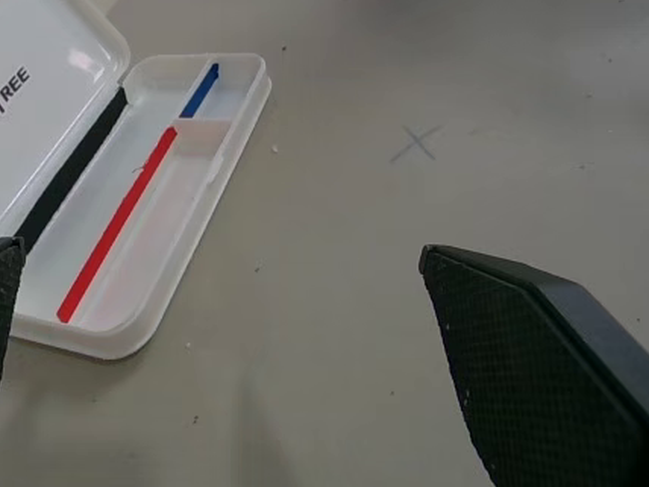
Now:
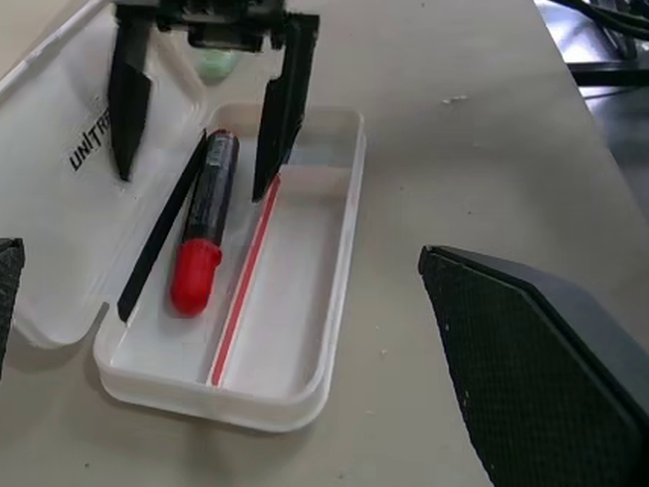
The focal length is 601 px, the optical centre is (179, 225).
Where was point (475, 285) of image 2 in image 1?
on the gripper
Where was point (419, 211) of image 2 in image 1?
[572, 42]
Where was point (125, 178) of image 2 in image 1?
moved
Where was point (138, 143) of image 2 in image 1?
moved
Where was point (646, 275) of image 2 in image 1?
out of view
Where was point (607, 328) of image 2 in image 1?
on the gripper
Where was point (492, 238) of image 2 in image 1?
out of view
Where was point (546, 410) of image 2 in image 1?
on the gripper
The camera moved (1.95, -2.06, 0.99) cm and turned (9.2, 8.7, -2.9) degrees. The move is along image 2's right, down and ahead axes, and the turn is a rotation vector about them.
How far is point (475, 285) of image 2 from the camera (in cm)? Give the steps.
Match in image 1: it moves with the camera, so can't triangulate
Depth by eye ~ 8.6 cm
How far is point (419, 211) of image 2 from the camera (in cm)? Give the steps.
Match in image 1: (572, 42)
Lens distortion: too large to triangulate
Depth by eye ~ 26.2 cm
